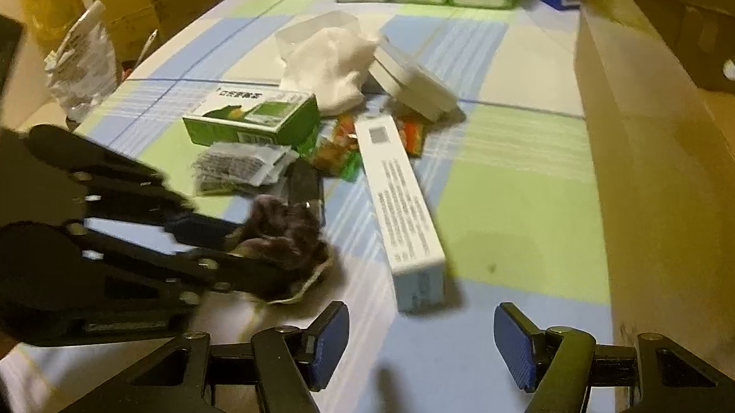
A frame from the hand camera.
the long white carton seen at (x=414, y=252) depth estimate:
19 centimetres
the large cardboard box seen at (x=725, y=114) observed depth:
32 centimetres
